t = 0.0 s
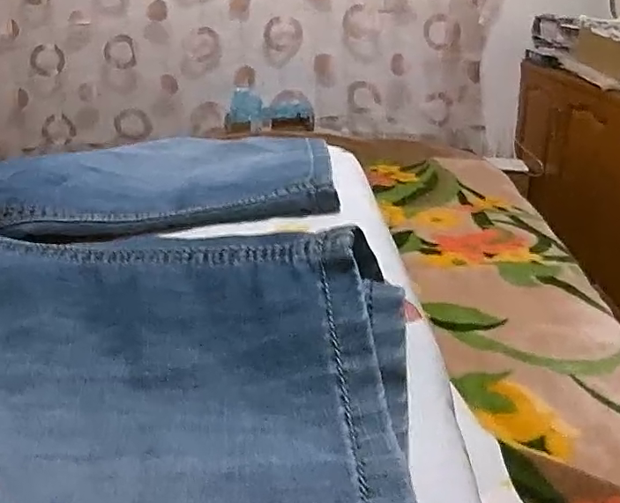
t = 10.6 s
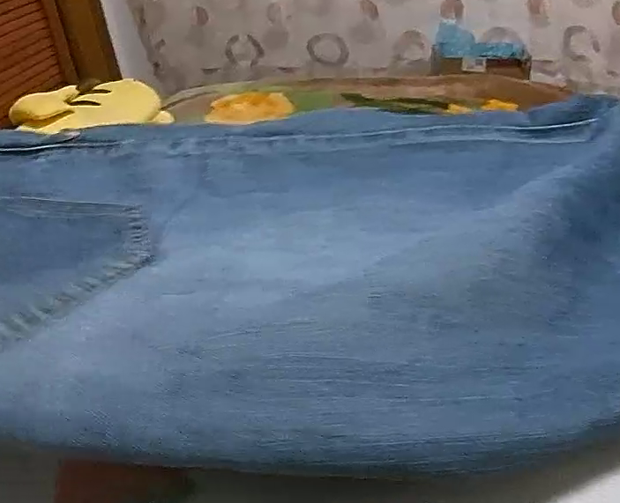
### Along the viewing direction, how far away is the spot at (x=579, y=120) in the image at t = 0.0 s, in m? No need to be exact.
Approximately 1.6 metres.

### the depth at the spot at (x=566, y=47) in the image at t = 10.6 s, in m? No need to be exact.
Approximately 1.6 metres.

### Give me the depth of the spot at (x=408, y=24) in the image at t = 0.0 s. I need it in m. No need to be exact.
Around 1.9 metres.

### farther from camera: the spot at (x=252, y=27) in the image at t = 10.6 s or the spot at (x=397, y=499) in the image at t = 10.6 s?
The spot at (x=252, y=27) in the image at t = 10.6 s is further away.

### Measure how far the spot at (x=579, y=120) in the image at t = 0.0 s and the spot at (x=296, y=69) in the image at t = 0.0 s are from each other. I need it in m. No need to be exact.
It comes to 1.0 metres.

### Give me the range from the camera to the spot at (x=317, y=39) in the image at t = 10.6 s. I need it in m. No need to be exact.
It's 1.9 metres away.

